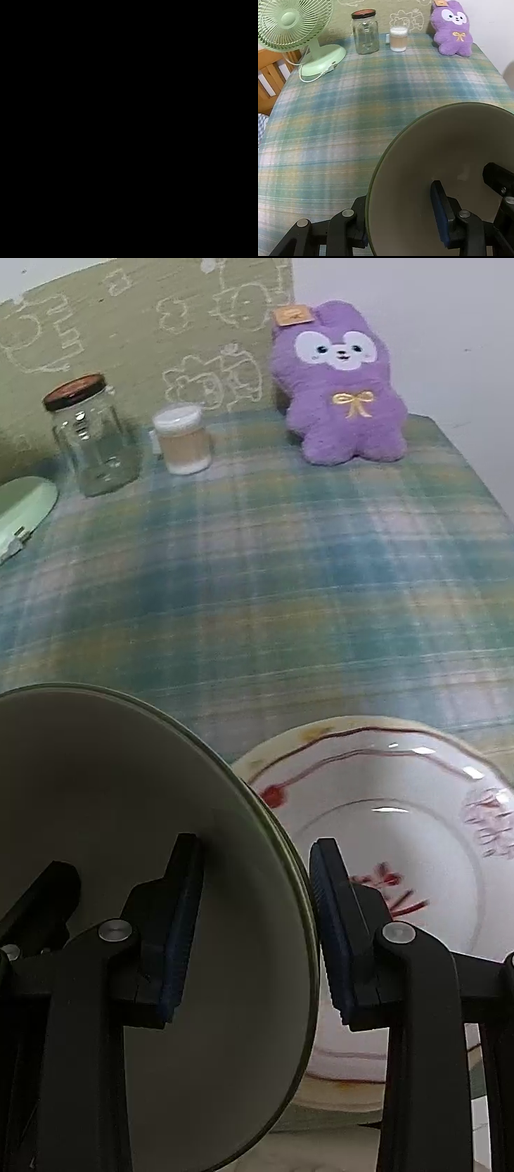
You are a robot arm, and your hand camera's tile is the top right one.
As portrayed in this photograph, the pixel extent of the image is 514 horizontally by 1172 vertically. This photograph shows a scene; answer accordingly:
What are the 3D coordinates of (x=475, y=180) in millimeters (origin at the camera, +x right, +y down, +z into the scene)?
(75, 44, 111)

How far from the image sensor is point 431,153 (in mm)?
106

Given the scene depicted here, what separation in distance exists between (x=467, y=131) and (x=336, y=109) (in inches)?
11.71

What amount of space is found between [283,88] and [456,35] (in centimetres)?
57.0

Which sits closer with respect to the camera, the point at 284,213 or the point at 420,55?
the point at 284,213

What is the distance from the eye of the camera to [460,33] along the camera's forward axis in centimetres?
39.0

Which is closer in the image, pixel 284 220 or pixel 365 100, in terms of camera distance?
pixel 284 220

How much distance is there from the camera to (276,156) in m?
0.286

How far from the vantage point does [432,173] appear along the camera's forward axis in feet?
0.368

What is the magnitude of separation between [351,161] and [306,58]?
0.424 m

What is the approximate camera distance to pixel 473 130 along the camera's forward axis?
98 mm

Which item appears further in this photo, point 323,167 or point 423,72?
point 423,72

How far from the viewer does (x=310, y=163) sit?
271 mm

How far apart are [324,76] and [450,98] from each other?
34.9 cm

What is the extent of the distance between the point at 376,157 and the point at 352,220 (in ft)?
0.651

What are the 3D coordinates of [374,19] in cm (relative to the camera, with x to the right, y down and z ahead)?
(-4.6, -31.7, 37.7)

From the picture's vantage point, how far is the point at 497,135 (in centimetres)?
9.3

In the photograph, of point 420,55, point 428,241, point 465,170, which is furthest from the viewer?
point 420,55

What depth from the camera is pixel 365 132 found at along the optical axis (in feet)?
0.982

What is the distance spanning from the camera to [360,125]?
30.8cm

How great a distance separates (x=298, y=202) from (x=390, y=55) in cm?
45.0

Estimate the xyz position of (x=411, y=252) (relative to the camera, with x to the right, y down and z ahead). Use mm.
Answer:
(14, 79, 76)

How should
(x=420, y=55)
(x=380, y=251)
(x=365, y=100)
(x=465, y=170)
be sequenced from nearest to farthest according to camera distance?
(x=380, y=251)
(x=465, y=170)
(x=365, y=100)
(x=420, y=55)
